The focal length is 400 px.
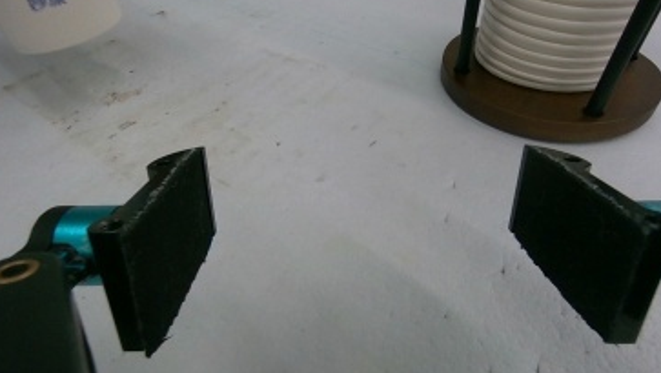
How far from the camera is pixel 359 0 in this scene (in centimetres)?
30.3

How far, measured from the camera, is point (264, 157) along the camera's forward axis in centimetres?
18.2

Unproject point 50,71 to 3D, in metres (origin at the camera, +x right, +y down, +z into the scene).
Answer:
(-0.178, -0.073, 0.250)

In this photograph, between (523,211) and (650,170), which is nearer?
(523,211)

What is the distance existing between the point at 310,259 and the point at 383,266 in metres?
0.03

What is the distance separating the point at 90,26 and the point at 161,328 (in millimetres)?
178

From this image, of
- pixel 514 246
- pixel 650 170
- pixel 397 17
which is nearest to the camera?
pixel 514 246

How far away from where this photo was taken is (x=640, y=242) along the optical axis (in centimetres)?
6.8

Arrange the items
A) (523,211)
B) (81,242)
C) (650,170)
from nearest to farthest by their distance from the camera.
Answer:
(81,242), (523,211), (650,170)

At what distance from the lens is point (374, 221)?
0.15 meters

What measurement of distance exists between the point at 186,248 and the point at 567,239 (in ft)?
0.28

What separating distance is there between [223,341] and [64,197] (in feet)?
0.34

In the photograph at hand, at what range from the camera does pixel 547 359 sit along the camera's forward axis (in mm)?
115

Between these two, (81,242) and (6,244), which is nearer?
(81,242)

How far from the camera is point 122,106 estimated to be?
0.717 feet

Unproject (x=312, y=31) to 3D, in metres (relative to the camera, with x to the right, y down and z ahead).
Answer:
(-0.012, -0.105, 0.269)

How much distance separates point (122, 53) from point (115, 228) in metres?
0.24

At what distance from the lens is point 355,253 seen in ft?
0.47

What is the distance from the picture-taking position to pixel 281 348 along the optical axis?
121 millimetres

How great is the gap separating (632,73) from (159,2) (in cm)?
32.9

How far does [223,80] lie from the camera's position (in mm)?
232

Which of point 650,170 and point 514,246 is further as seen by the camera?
point 650,170

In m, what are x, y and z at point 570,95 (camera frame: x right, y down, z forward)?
(0.113, -0.043, 0.186)
